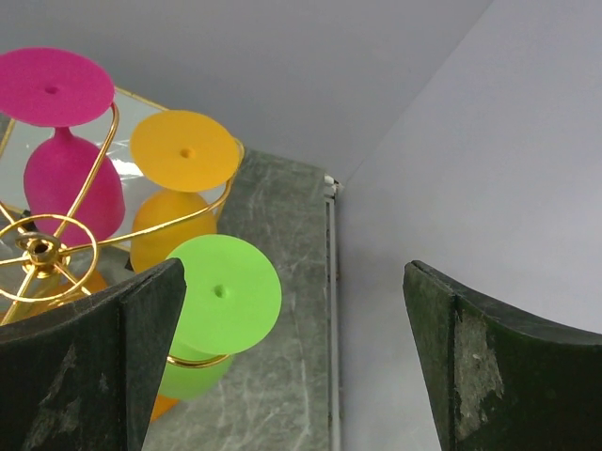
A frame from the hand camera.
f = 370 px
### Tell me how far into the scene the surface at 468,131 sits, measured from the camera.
45.8 cm

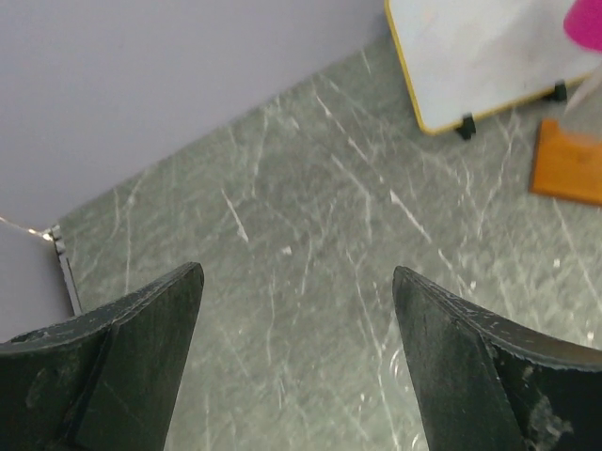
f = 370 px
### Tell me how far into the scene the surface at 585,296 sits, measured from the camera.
45.9 cm

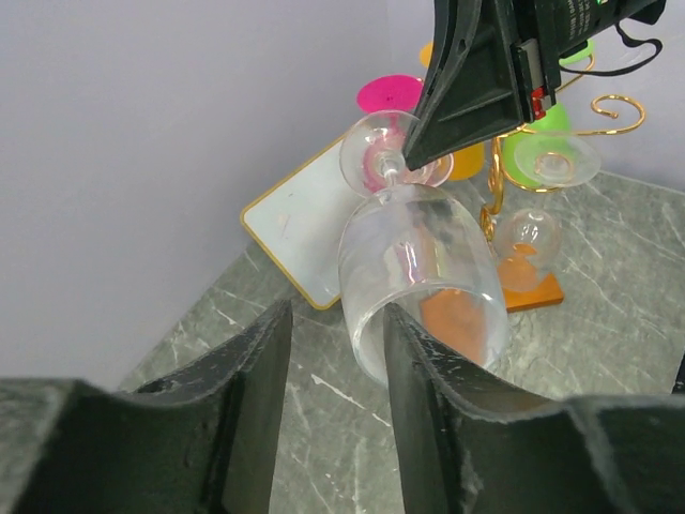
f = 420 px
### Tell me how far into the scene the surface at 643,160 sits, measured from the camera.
75.7 cm

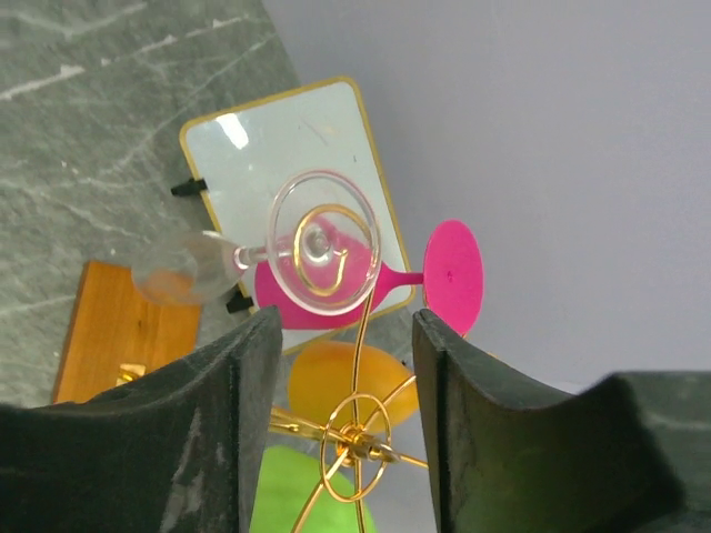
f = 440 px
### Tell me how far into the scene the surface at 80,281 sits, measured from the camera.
41.4 cm

